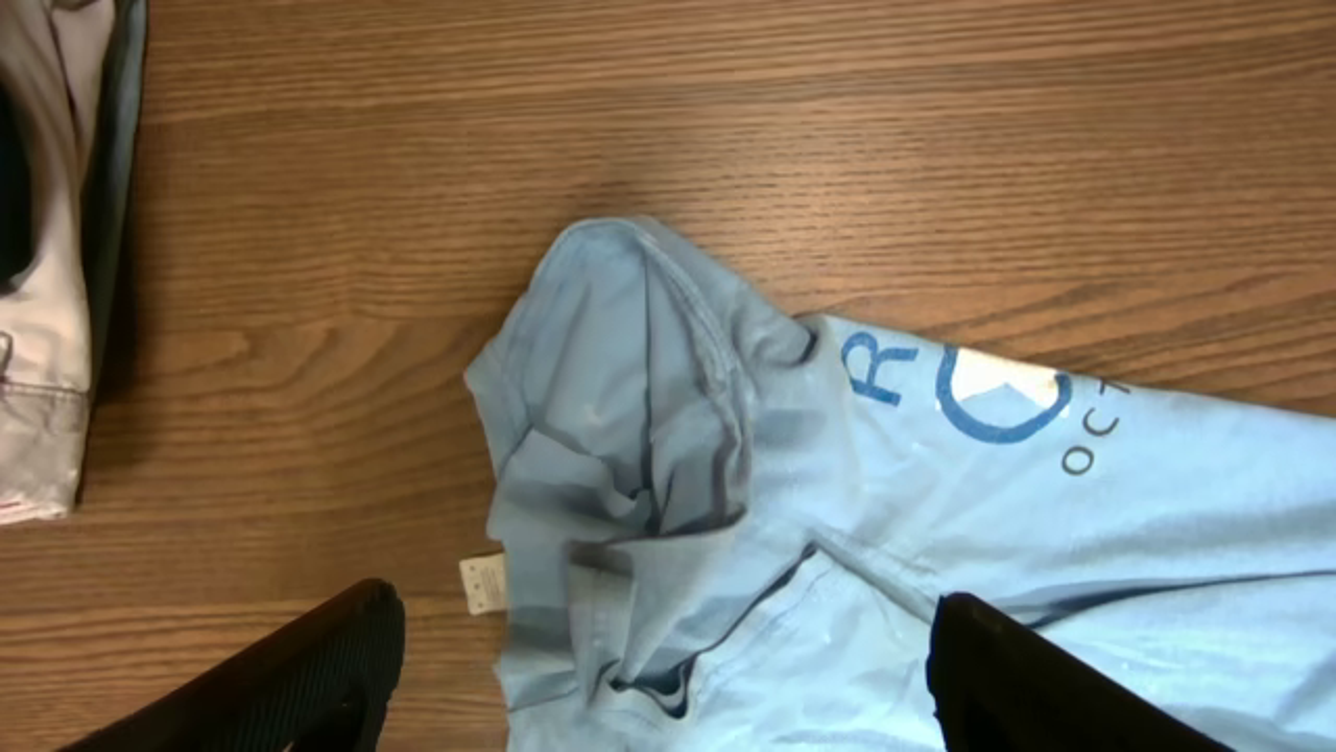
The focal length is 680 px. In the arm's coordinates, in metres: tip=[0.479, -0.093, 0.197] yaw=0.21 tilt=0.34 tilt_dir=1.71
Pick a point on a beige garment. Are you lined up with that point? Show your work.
Beige garment: at (53, 358)
Spot straight below the gripper: (656, 402)
Error right in the image ≈ -0.210 m
Error up in the image ≈ 0.021 m
Image right, in the arm's axes = (cos(yaw), sin(yaw)) = (cos(0.21), sin(0.21)) = (0.978, 0.208)
Image up, in the arm's axes = (-sin(yaw), cos(yaw)) = (-0.208, 0.978)
Move = error right * image right + error up * image up = -0.210 * (0.978, 0.208) + 0.021 * (-0.208, 0.978) = (-0.210, -0.023) m
New position = tip + move = (0.479, -0.093) + (-0.210, -0.023) = (0.269, -0.116) m
Length of the move = sqrt((-0.210)^2 + (-0.023)^2) = 0.211 m
Lined up (within 0.02 m)? 0.211 >= 0.02, so no
